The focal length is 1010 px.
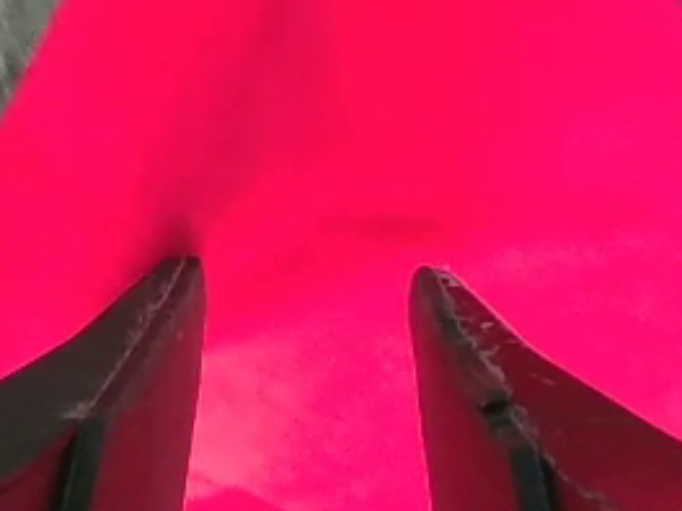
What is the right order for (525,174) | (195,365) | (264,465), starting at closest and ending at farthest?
(195,365) < (525,174) < (264,465)

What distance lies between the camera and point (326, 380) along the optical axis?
0.580 feet

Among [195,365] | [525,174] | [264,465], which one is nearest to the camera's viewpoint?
[195,365]

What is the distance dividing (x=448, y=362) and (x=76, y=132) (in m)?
0.070

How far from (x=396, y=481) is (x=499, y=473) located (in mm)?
109

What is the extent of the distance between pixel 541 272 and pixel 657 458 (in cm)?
9.2

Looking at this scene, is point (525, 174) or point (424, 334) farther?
point (525, 174)

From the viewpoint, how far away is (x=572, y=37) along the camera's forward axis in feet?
0.494

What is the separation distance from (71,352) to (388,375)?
82 millimetres

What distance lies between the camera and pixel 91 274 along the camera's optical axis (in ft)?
0.529

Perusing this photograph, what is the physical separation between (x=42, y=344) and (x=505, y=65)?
0.087m

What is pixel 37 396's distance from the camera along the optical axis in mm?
93

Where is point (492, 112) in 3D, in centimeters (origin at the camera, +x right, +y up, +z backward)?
(2.3, 2.2, -15.5)

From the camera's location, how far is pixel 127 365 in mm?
102

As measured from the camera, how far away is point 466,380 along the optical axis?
10.2 cm

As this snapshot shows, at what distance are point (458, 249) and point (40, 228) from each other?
0.067 metres

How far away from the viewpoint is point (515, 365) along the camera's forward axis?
0.105 metres

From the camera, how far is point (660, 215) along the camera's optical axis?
16.9cm

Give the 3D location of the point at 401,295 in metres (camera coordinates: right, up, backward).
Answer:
(0.010, -0.006, -0.170)

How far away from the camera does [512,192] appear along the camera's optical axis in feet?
0.535

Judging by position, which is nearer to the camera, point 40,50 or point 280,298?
point 40,50

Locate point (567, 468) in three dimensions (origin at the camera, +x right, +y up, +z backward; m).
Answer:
(0.017, -0.016, -0.078)

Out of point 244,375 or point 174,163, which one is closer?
point 174,163
